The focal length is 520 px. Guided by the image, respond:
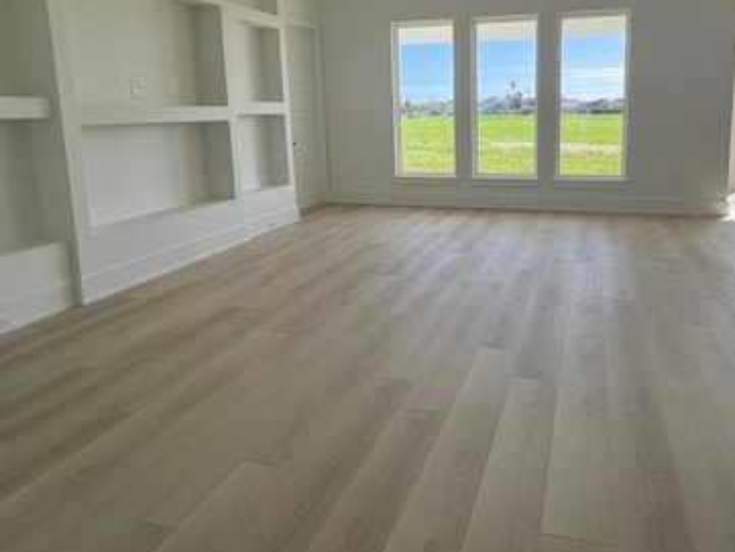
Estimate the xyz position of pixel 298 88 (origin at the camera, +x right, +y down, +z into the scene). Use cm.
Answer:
(-84, -242, 656)

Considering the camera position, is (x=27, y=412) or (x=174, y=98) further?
(x=174, y=98)

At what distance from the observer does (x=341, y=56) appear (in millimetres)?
6732

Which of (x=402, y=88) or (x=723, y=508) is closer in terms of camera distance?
(x=723, y=508)

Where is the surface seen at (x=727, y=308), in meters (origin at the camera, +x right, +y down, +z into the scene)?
(2.33, 0.22, 3.09)

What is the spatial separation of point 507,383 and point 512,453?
1.65 ft

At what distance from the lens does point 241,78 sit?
5651 millimetres

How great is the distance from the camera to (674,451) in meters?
1.94

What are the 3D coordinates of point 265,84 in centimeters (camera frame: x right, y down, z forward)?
(-113, -224, 599)

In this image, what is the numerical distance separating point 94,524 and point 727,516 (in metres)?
2.01

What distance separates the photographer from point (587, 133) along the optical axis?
19.4ft

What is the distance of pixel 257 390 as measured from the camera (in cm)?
267

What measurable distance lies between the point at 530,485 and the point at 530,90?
5.33 metres

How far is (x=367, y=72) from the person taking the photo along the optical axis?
262 inches

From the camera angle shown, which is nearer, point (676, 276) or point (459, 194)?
point (676, 276)

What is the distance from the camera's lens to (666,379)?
2396mm

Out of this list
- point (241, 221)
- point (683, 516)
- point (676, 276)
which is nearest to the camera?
point (683, 516)

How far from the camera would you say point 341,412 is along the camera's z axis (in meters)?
2.42

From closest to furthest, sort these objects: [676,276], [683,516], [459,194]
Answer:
[683,516], [676,276], [459,194]

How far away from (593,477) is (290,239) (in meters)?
4.13

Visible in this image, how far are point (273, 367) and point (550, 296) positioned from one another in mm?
1865

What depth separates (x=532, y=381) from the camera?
250cm

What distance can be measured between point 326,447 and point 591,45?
220 inches
